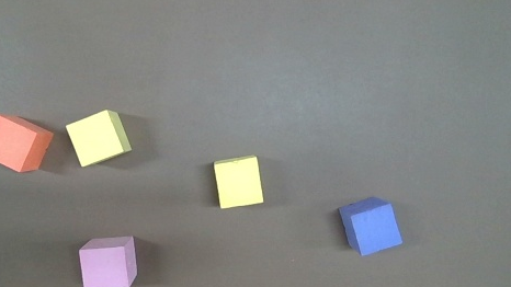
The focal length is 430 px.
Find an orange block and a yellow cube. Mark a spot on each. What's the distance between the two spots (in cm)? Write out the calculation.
Orange block: at (14, 142), depth ≈ 56.9 cm
Yellow cube: at (98, 135), depth ≈ 56.0 cm
Difference across the image ≈ 11.6 cm
Depth difference = 56.9 - 56.0 = 0.9 cm
Total distance = √(difference across the image² + depth difference²) = √(11.6² + 0.9²) = 11.6 cm
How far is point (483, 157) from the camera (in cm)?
62.1
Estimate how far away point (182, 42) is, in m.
0.61
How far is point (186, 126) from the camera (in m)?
0.62
